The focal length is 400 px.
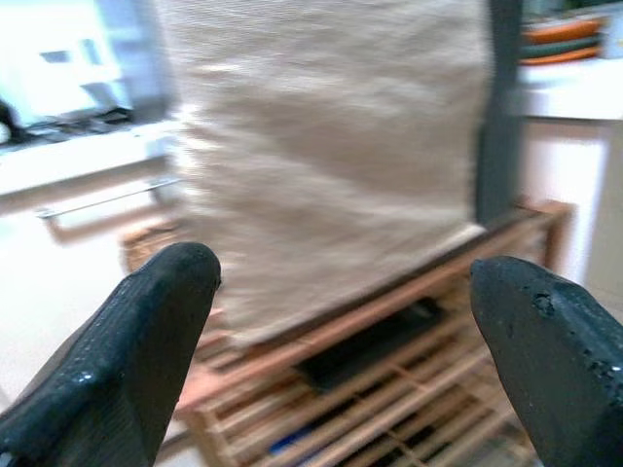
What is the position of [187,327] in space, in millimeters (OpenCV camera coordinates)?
(-27, 22, 86)

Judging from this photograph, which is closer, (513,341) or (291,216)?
(513,341)

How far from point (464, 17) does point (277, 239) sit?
29.3 centimetres

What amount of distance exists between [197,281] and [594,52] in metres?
1.054

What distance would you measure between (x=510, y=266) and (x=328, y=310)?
349mm

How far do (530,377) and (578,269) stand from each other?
26.55 inches

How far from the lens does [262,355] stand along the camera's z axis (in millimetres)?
399

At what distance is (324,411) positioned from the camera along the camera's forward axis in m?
0.557

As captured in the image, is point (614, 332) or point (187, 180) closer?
point (614, 332)

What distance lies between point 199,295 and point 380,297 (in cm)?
39.3

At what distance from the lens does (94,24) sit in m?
0.921

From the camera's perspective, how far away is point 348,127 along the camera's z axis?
0.365 m

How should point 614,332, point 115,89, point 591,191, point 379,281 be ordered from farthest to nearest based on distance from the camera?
point 115,89 > point 591,191 > point 379,281 > point 614,332

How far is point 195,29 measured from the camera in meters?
0.295

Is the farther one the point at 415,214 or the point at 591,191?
the point at 591,191

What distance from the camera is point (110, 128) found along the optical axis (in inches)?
30.69

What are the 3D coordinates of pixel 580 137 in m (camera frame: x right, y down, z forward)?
(0.386, -0.127, 0.559)

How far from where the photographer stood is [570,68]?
0.819 m

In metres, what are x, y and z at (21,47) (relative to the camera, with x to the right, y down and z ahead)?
(-0.642, -0.400, 0.879)

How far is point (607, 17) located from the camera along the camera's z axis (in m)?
0.884

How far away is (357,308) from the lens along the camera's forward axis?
0.449 meters

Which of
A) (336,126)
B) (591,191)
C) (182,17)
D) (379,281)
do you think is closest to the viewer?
(182,17)

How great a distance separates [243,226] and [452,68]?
267 millimetres
